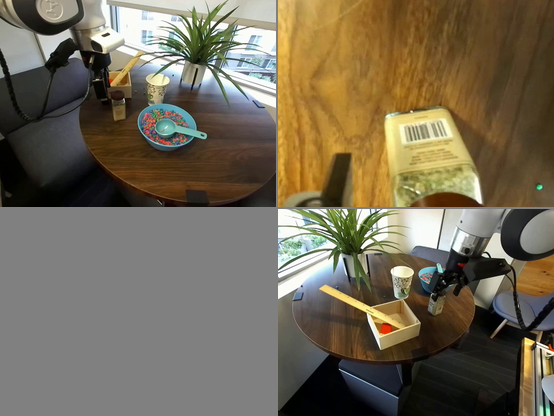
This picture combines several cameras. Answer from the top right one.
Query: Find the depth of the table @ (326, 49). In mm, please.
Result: It's 235 mm away.
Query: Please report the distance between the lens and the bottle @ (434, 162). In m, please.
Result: Its depth is about 0.194 m.
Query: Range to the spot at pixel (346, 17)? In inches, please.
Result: Somewhere near 9.0 in.
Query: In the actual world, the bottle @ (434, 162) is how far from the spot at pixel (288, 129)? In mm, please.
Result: Close to 111 mm.
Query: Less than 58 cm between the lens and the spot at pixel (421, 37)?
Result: yep
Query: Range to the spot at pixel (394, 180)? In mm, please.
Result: Roughly 190 mm.
